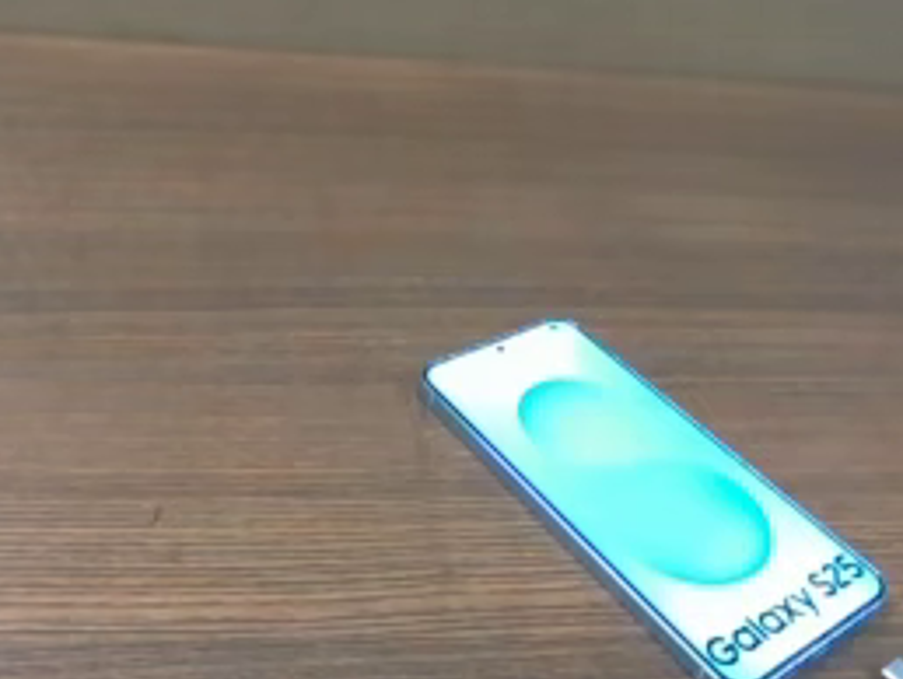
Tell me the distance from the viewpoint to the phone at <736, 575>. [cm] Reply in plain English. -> The camera sees the phone at <736, 575> at a depth of 32.5 cm.
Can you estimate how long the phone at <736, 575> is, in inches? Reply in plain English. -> The longest visible dimension of the phone at <736, 575> is 5.7 in.
